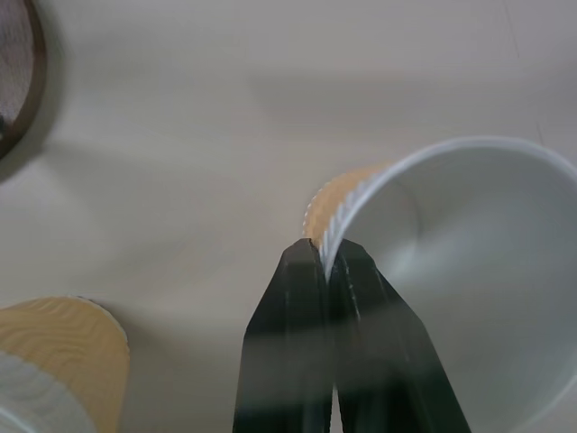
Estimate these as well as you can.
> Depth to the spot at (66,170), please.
about 154 millimeters
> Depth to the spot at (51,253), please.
about 155 millimeters
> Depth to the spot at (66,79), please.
about 151 millimeters
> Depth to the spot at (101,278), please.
about 160 millimeters
